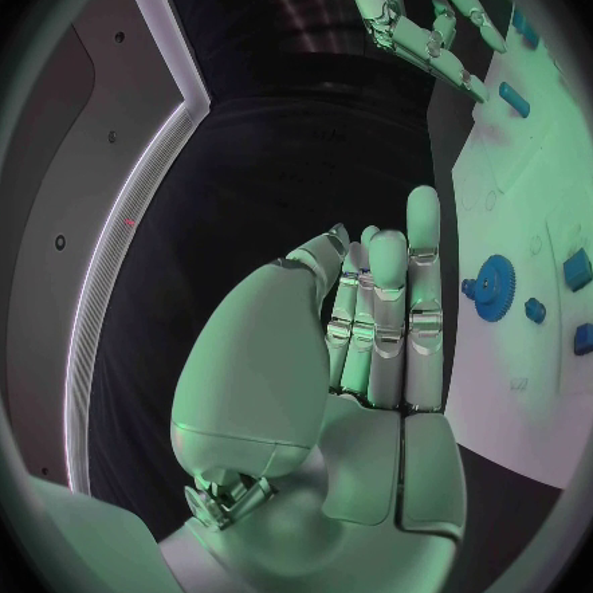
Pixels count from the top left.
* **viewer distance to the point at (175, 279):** 0.84 m.
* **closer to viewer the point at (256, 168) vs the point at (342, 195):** The point at (342, 195).
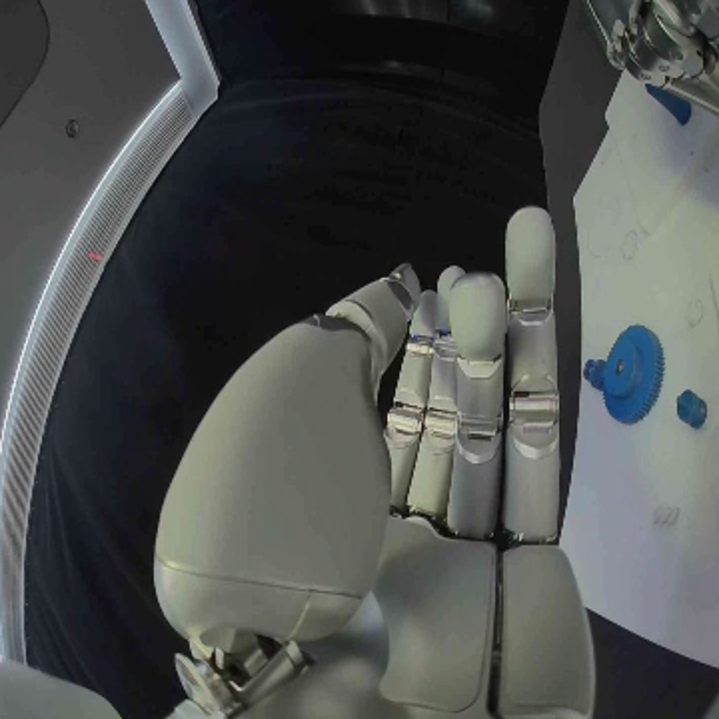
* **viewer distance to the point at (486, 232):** 0.66 m.
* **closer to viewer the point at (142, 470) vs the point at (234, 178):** The point at (142, 470).
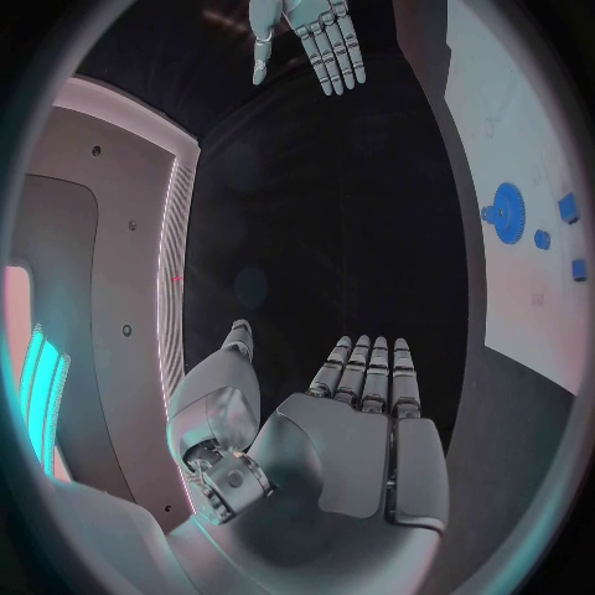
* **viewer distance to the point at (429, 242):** 0.47 m.
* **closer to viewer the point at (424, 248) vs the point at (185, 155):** The point at (424, 248).
